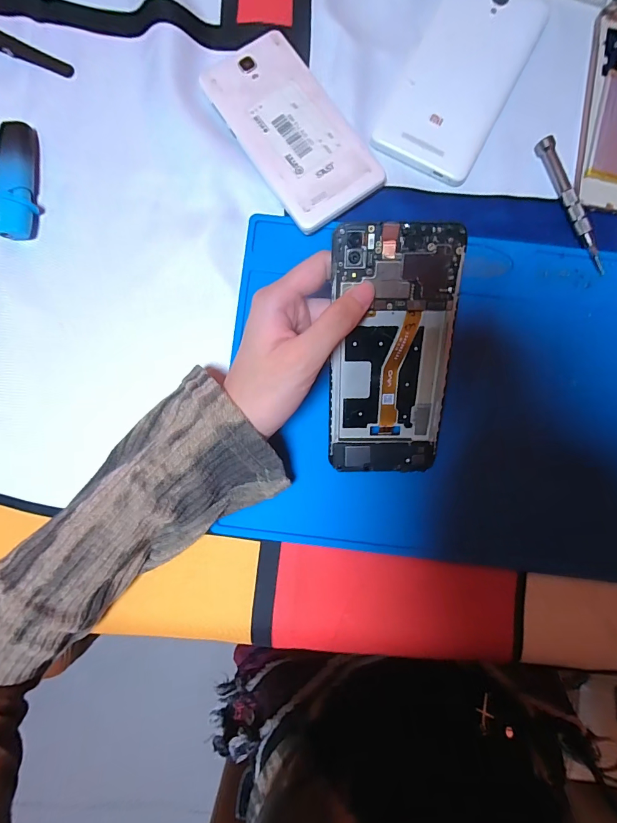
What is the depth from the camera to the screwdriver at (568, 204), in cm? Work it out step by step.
Edge pixels: (542, 139), (600, 275)
Physical size across the view ~ 10.5 cm
Size in pixels = sqrt((600 - 542)**2 + (275 - 139)**2) = 148 px
Focal length ~ 370 px
Distance = focal length * physical size / size in pixels = 370 * 10.5 / 148 = 26.2 cm
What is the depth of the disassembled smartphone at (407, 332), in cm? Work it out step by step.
Edge pixels: (400, 222), (394, 471)
Physical size across the view ~ 14.9 cm
Size in pixels = sqrt((400 - 394)**2 + (471 - 222)**2) = 249 px
Distance = focal length * physical size / size in pixels = 370 * 14.9 / 249 = 22.1 cm
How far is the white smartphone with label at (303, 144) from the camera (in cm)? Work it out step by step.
Edge pixels: (238, 52), (348, 209)
Physical size across the view ~ 13.7 cm
Size in pixels = sqrt((348 - 238)**2 + (209 - 52)**2) = 192 px
Distance = focal length * physical size / size in pixels = 370 * 13.7 / 192 = 26.4 cm
